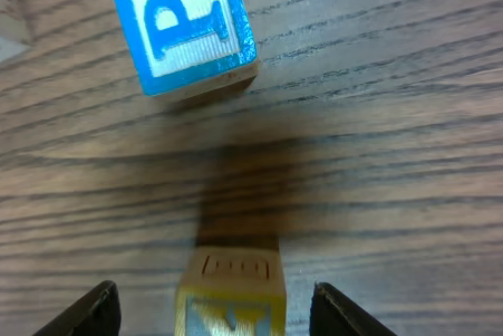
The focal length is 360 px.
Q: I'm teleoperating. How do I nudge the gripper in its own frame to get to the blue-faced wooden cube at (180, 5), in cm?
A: 0.8 cm to the left, 7.1 cm up, 2.3 cm forward
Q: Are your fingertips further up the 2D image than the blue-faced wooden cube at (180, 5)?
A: no
